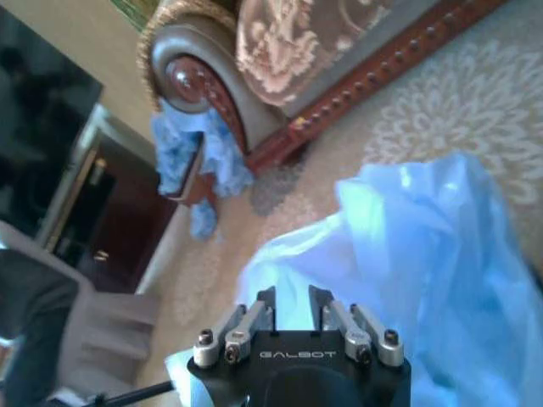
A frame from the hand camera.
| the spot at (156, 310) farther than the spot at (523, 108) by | 1.10 meters |
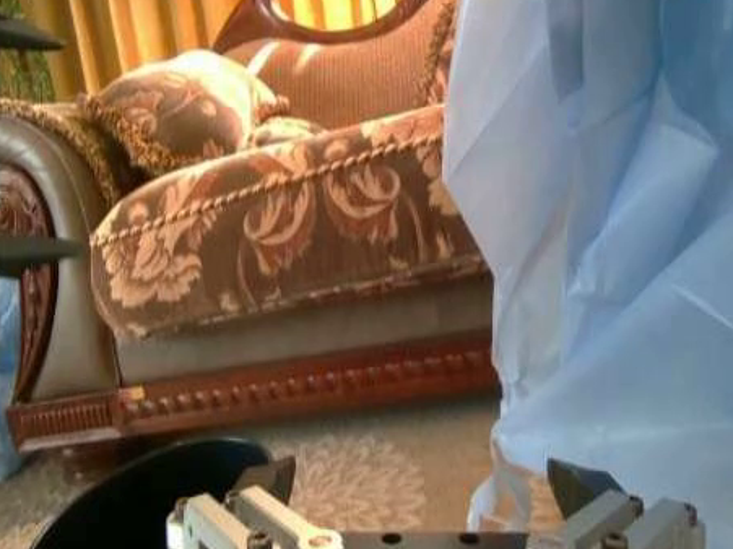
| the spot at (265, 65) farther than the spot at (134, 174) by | 0.68 meters |
